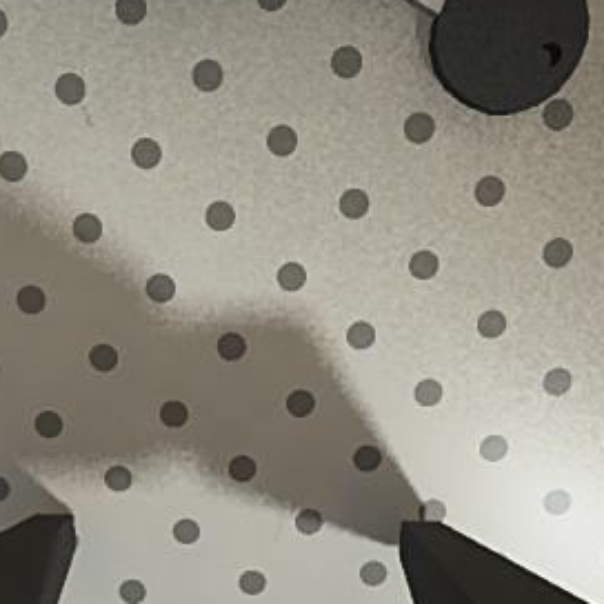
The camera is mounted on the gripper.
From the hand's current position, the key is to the right.
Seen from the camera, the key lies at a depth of 105 millimetres.
